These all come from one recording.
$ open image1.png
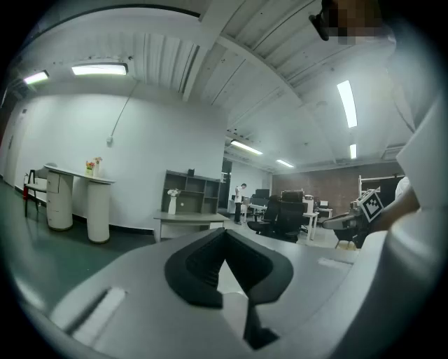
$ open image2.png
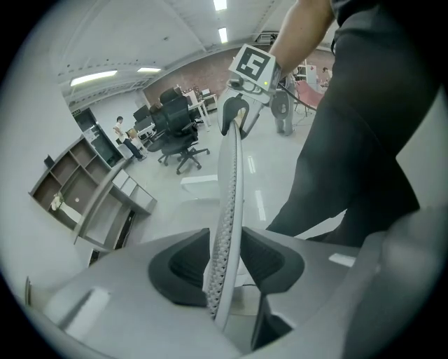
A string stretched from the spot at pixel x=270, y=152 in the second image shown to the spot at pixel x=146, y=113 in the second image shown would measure eleven feet.
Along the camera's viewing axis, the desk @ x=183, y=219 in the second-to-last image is four feet out.
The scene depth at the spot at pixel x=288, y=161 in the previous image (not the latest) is fifteen feet.
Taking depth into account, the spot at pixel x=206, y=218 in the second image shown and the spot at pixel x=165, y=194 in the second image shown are three feet apart.
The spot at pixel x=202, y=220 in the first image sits four feet from the camera.
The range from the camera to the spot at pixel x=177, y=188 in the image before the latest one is five feet.
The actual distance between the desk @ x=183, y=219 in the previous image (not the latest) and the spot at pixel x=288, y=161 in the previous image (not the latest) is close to seventeen feet.
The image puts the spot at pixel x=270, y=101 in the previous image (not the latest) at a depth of six feet.
